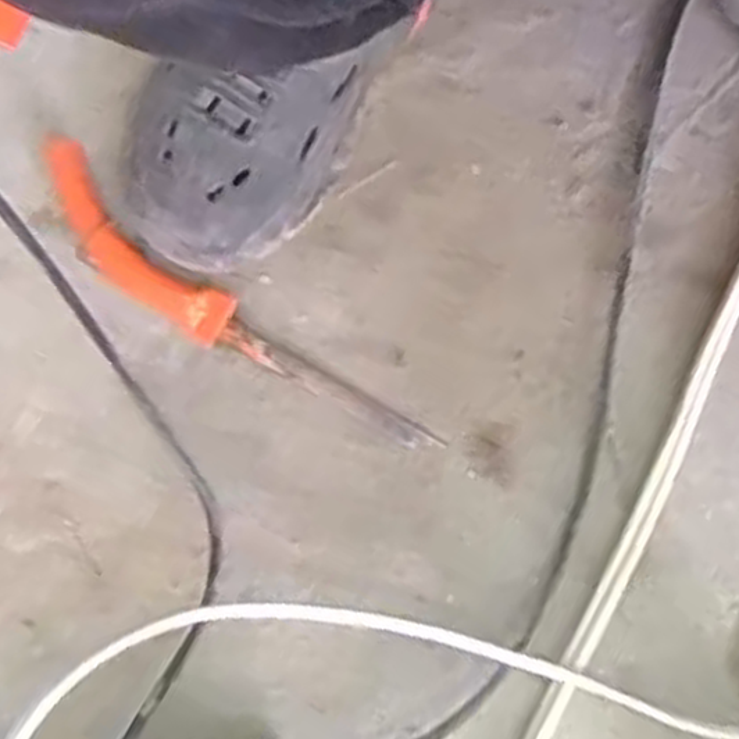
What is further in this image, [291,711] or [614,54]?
[614,54]

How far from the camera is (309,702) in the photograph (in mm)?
552

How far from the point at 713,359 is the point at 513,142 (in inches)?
6.48

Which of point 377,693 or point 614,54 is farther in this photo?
point 614,54

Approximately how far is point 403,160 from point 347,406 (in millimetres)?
146

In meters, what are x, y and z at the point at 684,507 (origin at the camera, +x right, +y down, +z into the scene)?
(0.162, 0.069, 0.561)

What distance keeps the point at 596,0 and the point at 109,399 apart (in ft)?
1.20

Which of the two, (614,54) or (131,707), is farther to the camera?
(614,54)

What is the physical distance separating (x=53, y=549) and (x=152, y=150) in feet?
0.71

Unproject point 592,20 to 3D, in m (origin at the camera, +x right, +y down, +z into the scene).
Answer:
(0.134, -0.209, 0.609)

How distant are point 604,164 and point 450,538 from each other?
22.5 cm

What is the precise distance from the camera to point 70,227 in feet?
1.94

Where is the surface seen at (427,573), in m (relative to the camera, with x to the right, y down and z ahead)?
(0.029, 0.101, 0.561)

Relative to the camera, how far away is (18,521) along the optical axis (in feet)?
1.90

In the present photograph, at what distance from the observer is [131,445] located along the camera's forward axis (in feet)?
1.88

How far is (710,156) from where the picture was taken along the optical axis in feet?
1.96

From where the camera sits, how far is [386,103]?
0.61m

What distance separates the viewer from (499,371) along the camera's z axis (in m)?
0.58

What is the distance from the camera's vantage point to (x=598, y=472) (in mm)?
565

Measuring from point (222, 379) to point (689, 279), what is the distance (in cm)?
26.2

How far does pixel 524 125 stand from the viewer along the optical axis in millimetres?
606
